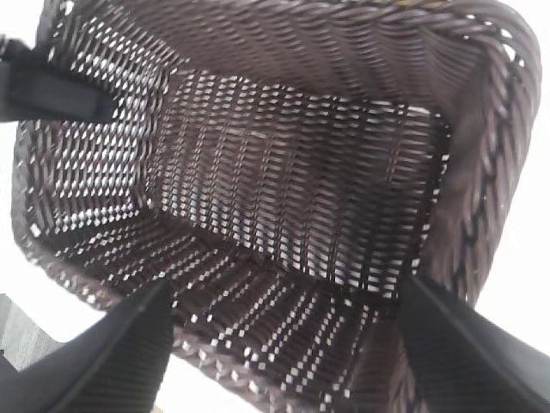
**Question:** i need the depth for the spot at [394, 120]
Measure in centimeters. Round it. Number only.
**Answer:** 29

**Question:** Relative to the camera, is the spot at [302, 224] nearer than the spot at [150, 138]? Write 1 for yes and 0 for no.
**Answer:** 1

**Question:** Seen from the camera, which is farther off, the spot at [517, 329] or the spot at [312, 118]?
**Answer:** spot at [312, 118]

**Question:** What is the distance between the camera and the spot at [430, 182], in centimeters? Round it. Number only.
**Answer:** 28

